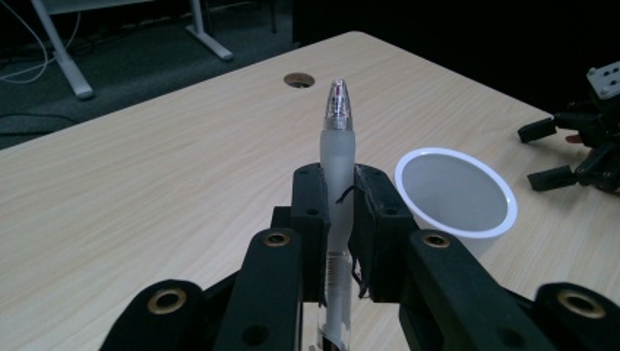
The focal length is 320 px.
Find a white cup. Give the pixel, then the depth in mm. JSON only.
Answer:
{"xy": [456, 195], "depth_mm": 274}

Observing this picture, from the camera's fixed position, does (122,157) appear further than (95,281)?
Yes

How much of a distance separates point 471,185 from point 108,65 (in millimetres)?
2003

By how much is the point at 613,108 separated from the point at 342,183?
0.397 meters

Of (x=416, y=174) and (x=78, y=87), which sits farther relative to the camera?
(x=78, y=87)

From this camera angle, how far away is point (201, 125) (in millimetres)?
406

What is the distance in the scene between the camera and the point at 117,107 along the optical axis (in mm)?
1450

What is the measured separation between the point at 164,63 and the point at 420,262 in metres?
2.011

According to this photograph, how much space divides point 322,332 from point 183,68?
1.916m

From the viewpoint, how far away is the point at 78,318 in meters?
0.233

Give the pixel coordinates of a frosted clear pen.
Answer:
(338,160)

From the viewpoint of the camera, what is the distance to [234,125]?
0.412 m

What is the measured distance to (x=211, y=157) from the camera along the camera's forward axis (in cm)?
36.5

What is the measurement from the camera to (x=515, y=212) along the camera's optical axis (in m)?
0.214

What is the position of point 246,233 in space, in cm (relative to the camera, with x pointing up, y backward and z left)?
(-5.5, -29.6, 5.8)

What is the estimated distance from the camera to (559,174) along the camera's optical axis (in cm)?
34.2

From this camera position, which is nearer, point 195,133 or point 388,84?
point 195,133

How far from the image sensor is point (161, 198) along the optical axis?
31.9cm

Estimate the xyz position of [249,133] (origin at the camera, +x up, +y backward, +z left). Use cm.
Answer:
(5.2, -40.1, 7.5)
